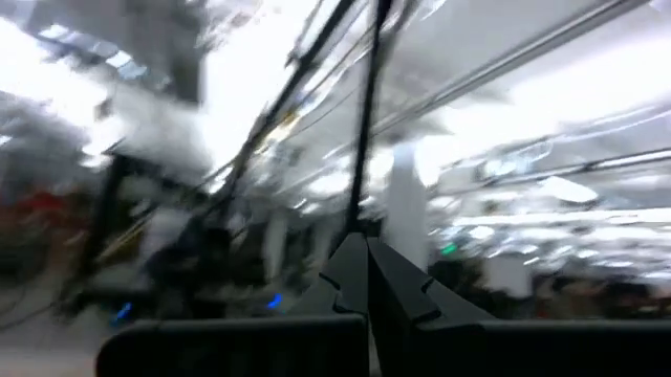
1. between point <474, 126> and point <488, 249> which is further from camera
point <488, 249>
2. Tell me the distance from the camera to point <191, 58>.
2.58 m
3. Estimate depth: point <411, 306>.
0.06 m
4. distance camera point <455, 94>
2.53 m
